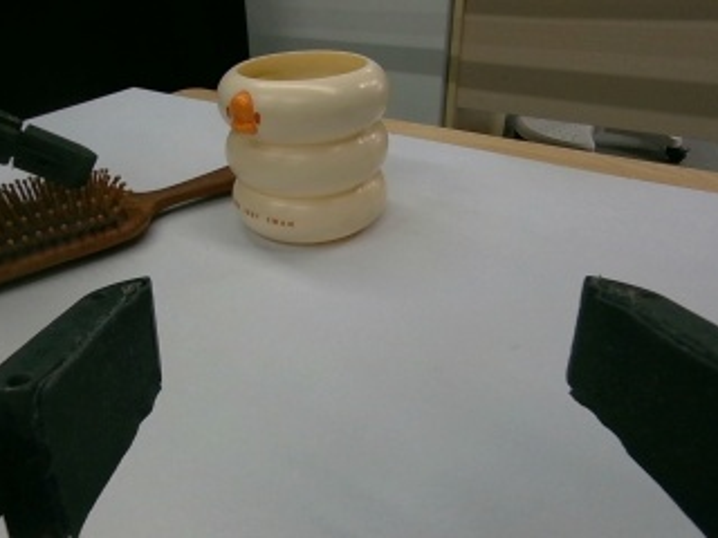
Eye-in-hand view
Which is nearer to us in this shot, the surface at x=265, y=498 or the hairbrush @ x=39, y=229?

The surface at x=265, y=498 is closest.

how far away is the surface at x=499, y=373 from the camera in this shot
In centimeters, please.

About 21.7 cm from the camera.

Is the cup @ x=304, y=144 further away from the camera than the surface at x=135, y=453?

yes

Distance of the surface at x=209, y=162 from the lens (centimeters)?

It's 42.3 cm away.

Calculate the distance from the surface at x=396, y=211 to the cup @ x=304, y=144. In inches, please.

About 3.8 in apart.

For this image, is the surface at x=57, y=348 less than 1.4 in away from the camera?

no

